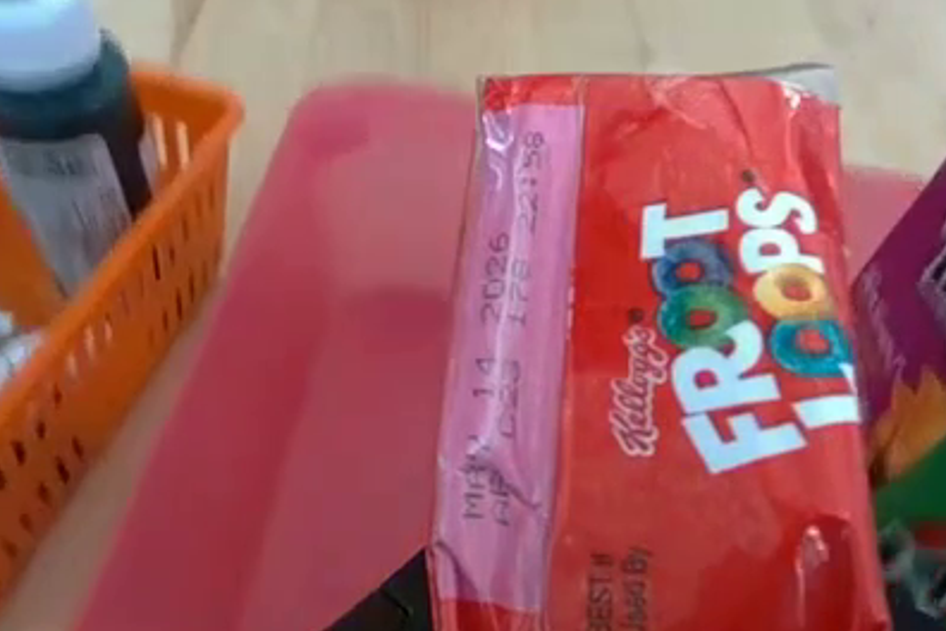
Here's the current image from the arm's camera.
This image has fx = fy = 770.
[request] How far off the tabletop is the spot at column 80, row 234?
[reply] Its height is 4.5 cm.
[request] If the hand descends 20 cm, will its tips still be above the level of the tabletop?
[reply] no
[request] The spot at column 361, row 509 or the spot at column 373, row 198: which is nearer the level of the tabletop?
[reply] It's the spot at column 361, row 509.
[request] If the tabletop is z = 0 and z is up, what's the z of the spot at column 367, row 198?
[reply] Its height is 3.3 cm.
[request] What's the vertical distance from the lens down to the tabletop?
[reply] The camera is at 19.2 cm.
